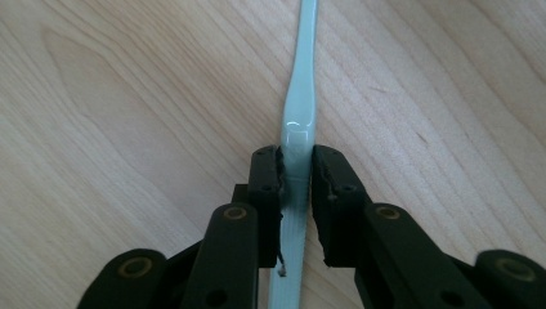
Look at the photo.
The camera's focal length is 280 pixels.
The image puts the pale blue-green toothbrush handle near (296, 121) at a depth of 10.2 cm.
Of the two, the spot at pixel (241, 231) and the wooden table near (116, 116), the one nearest the camera is the spot at pixel (241, 231).
The range from the camera to the spot at pixel (14, 98) is 11.2 cm.
